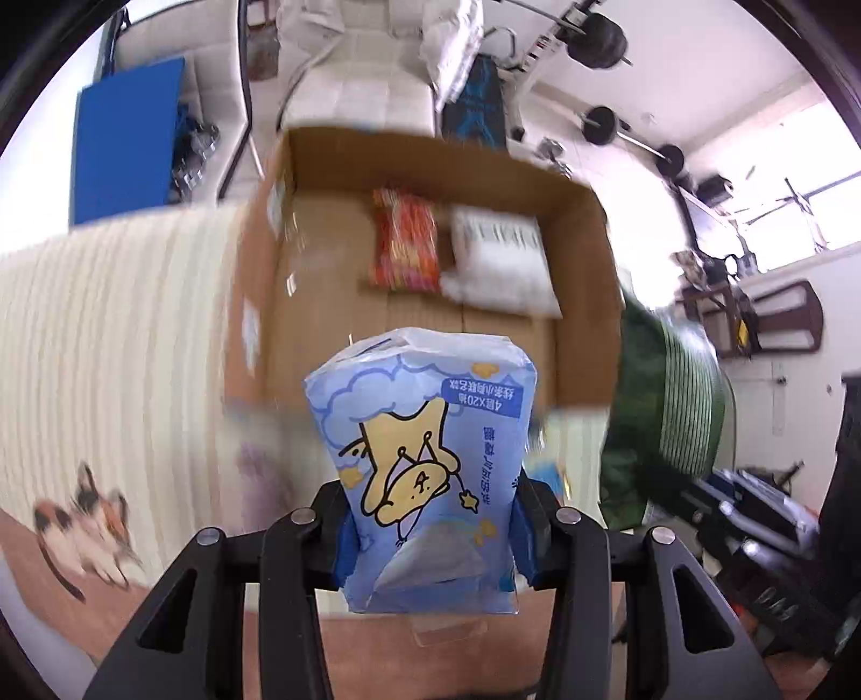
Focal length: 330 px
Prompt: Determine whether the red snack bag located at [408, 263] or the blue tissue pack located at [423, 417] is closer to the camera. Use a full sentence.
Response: Weighing the red snack bag located at [408, 263] against the blue tissue pack located at [423, 417] for camera distance, the nearer is the blue tissue pack.

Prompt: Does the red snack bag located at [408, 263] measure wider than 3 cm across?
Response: Yes.

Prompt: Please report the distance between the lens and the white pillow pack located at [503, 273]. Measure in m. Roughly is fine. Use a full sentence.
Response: The z-distance from the camera to the white pillow pack located at [503, 273] is 0.30 m.

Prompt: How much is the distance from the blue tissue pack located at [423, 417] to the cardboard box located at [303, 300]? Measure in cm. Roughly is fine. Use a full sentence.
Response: In the real scene, the blue tissue pack located at [423, 417] and the cardboard box located at [303, 300] are separated by 26 cm, point to point.

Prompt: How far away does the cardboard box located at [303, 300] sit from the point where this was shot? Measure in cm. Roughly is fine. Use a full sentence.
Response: In camera coordinates, the cardboard box located at [303, 300] has a depth of 30 cm.

